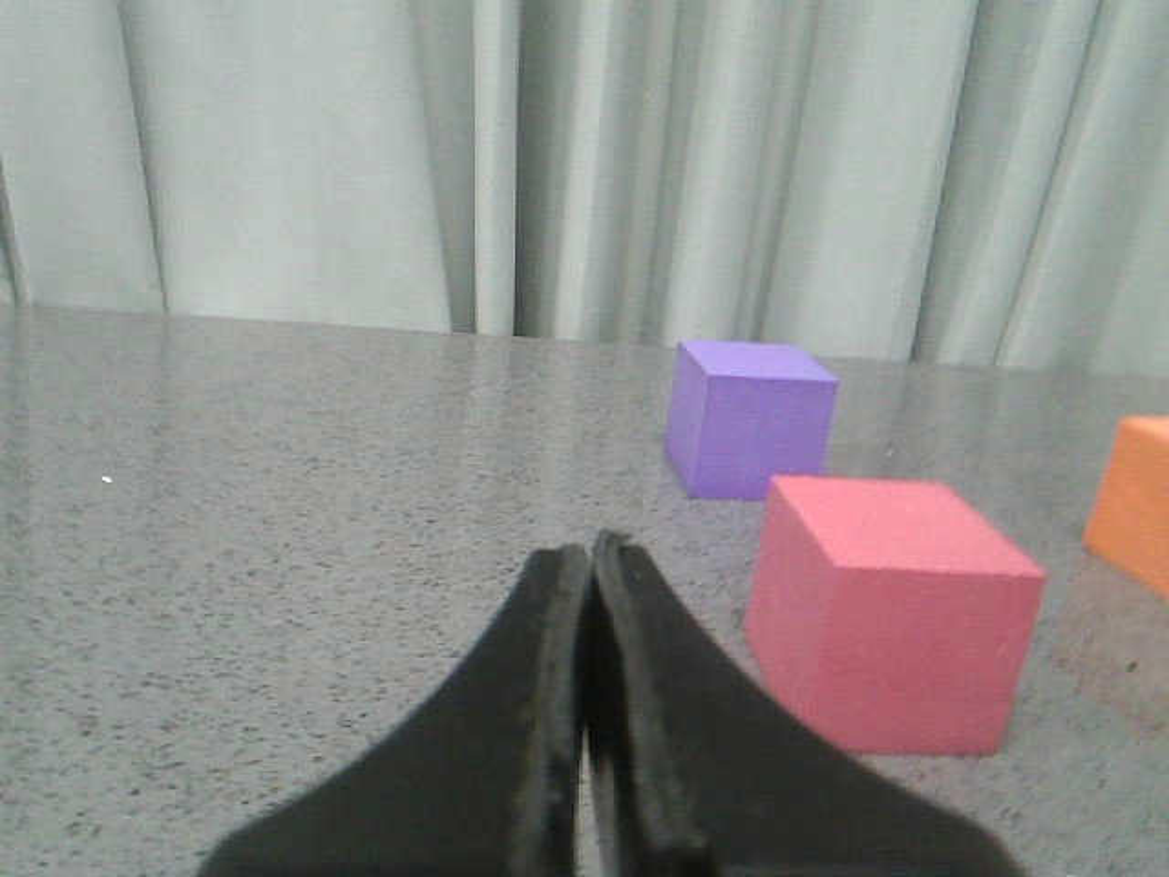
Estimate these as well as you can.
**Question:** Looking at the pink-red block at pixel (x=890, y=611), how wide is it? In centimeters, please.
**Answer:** ~8.2 cm

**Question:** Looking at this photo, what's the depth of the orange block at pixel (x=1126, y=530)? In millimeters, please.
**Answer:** ~380 mm

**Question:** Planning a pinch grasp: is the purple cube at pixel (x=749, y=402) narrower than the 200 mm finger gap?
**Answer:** yes

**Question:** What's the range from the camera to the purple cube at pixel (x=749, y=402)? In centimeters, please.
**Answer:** ~39.9 cm

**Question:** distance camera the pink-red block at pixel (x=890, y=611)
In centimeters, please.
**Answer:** ~24.2 cm

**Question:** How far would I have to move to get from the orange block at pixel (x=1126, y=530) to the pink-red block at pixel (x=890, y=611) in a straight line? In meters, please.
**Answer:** ~0.201 m

